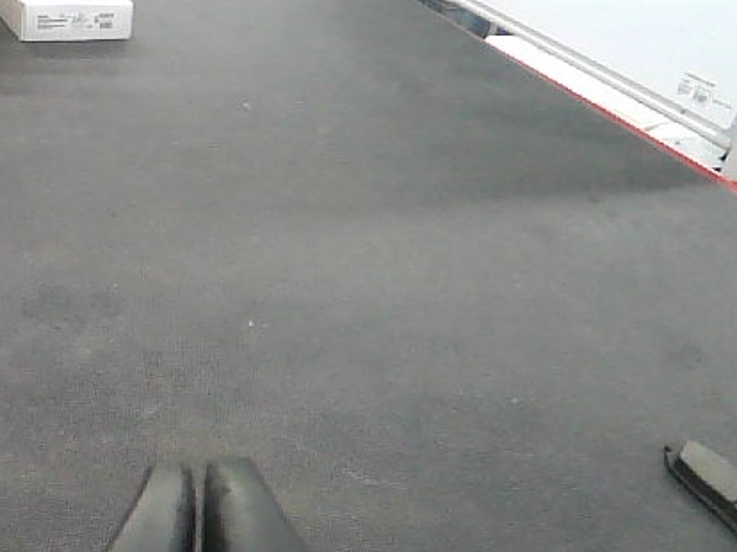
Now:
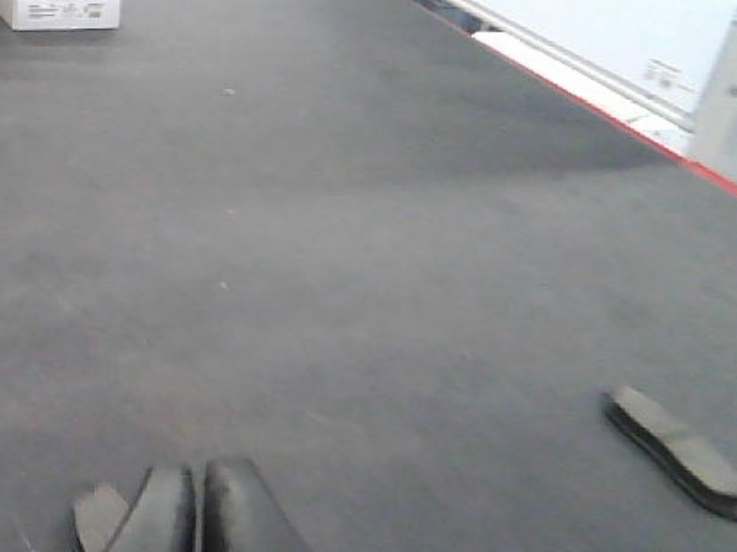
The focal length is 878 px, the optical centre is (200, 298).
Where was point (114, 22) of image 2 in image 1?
[126, 32]
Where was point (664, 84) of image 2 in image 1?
[699, 99]
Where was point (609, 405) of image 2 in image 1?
[673, 461]
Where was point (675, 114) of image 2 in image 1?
[710, 130]
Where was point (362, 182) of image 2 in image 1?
[391, 206]
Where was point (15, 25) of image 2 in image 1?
[23, 36]
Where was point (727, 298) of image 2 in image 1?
out of view
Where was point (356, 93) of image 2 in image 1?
[379, 108]
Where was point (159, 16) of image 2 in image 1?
[172, 26]
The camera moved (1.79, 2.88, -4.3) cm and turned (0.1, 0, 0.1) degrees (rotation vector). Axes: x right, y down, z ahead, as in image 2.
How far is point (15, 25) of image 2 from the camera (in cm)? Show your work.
In image 1: (23, 36)
Lens distortion: small
Corrected for the turn = (23, 36) rotated by (-0.1, 0, -0.1) degrees = (23, 38)
Disparity in y = 38 - 25 = 13 px
Pixels from centre = 38 - 298 = -260 px
Depth = (focal length · move down - pixels from centre · move ahead) / disparity = (878 · 2.88 - (-260) · (-4.3)) / 13 = (2528.64 - 1118) / 13 = 1410.64 / 13 = 108.5 cm
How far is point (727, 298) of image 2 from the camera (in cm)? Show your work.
In image 1: out of view, so can't triangulate
Estimated depth ≈ 73.6 cm
